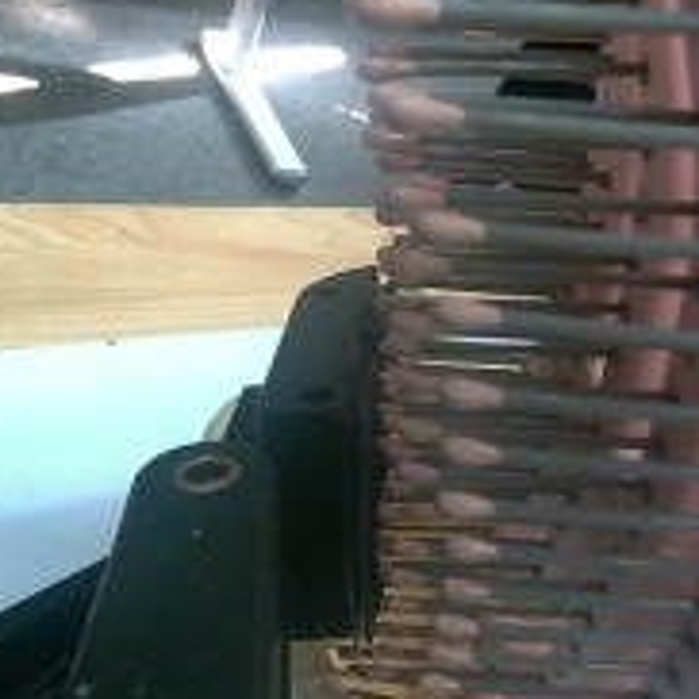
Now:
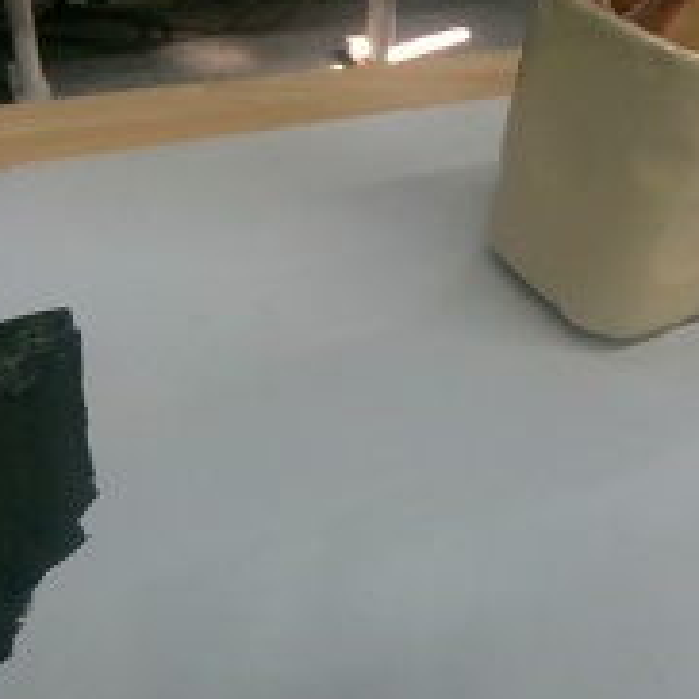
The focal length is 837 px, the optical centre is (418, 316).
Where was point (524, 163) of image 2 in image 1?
out of view
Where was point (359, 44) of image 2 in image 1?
[216, 44]
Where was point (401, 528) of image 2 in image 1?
out of view
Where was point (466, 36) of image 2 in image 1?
[339, 61]
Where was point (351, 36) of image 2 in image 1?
[210, 31]
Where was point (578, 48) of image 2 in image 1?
hidden
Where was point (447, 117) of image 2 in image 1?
[160, 365]
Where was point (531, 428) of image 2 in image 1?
out of view
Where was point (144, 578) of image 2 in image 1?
out of view
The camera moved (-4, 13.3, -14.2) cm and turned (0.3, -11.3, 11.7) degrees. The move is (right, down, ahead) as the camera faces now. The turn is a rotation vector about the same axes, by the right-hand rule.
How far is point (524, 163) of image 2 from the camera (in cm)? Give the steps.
In image 1: out of view, so can't triangulate
Depth ≈ 29.6 cm
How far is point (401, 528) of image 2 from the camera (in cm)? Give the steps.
In image 1: out of view, so can't triangulate
Depth ≈ 23.2 cm
